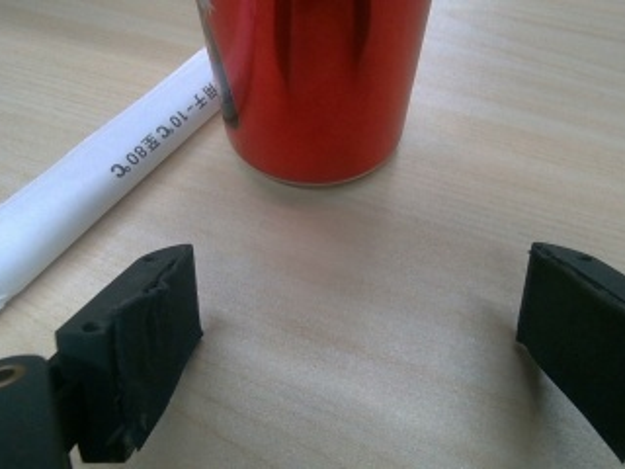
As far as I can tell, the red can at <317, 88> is 9.9 cm from the camera.
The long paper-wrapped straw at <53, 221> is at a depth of 11.4 cm.
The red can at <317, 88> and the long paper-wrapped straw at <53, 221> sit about 7.8 cm from each other.
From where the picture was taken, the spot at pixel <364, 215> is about 12.5 cm away.
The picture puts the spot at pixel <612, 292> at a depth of 6.6 cm.
